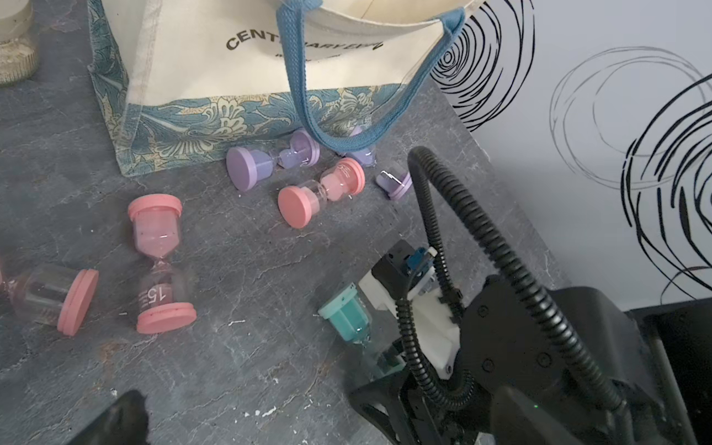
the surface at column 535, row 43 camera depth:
64.1 cm
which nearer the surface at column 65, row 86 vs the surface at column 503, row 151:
The surface at column 65, row 86
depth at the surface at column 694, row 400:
20.6 cm
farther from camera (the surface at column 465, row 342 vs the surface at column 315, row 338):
The surface at column 315, row 338
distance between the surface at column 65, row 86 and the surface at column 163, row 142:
11.7 cm
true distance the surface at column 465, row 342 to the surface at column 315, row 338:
18.3 cm
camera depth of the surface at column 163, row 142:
32.3 cm
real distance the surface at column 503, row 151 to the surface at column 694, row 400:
57.7 cm
